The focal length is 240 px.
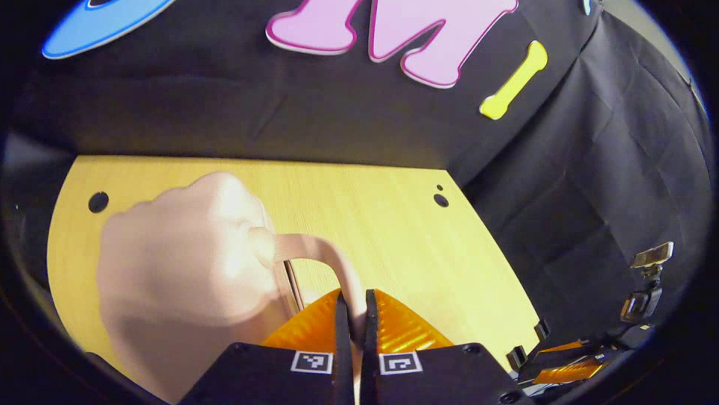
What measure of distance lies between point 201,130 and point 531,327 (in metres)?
0.997

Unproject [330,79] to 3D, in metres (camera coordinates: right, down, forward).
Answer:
(-0.047, -0.215, 0.329)

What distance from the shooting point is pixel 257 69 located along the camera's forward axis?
26.8 cm

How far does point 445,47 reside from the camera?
0.990ft

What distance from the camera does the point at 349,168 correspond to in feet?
1.962

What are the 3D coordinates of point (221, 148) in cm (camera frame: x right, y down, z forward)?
(-27.5, -11.5, 41.3)

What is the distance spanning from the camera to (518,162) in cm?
79.3

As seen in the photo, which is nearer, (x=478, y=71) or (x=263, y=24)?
(x=263, y=24)

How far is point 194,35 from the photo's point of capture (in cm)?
16.8

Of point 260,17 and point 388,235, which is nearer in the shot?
point 260,17

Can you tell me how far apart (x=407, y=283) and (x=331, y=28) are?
0.509m

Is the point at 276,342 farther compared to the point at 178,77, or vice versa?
the point at 178,77

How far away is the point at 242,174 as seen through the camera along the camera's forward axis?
17.49 inches

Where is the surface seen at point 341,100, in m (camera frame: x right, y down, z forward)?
(-0.032, -0.199, 0.383)

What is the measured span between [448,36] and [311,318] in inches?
17.13

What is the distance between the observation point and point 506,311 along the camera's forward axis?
0.500 metres

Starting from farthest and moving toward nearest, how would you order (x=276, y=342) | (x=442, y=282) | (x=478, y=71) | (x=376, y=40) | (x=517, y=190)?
(x=517, y=190), (x=442, y=282), (x=478, y=71), (x=376, y=40), (x=276, y=342)

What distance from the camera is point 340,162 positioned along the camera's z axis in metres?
0.581

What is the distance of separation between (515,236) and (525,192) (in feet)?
0.694

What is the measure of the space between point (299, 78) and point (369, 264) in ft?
1.272

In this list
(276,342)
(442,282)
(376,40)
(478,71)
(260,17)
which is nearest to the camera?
(276,342)

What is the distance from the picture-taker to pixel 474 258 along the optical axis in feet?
1.922

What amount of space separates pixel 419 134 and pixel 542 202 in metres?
0.632
